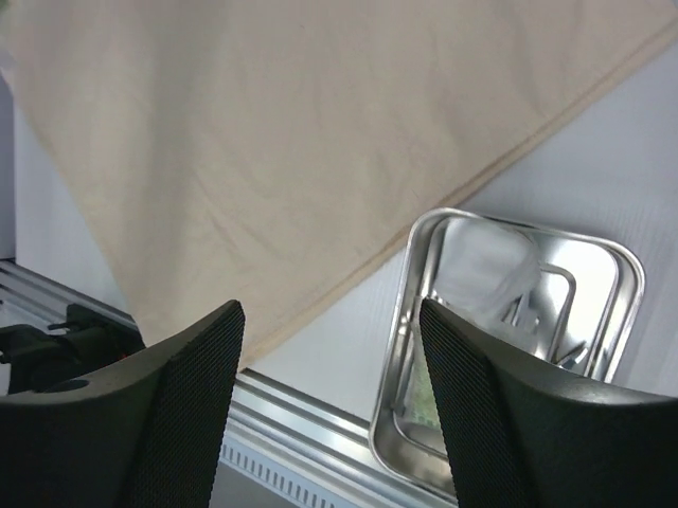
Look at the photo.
Work out how far the point at <527, 343> is from the camera's viewpoint. (Unit: mm) Leave out the unit. Answer: 318
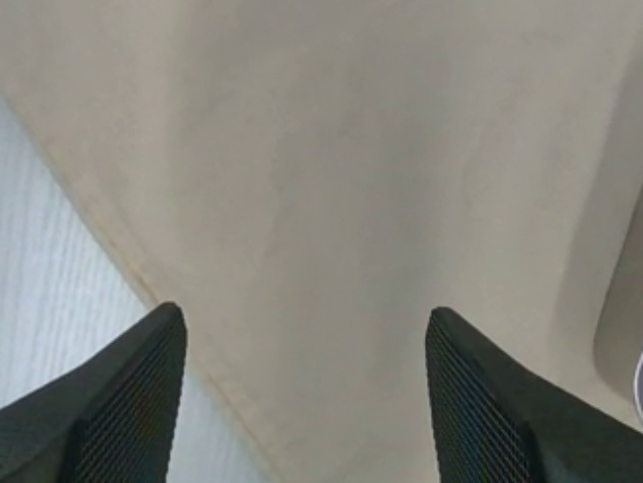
Work out how far the point at <95, 288> is from the camera's viewpoint. (Unit: mm) Leave out the unit. Answer: 299
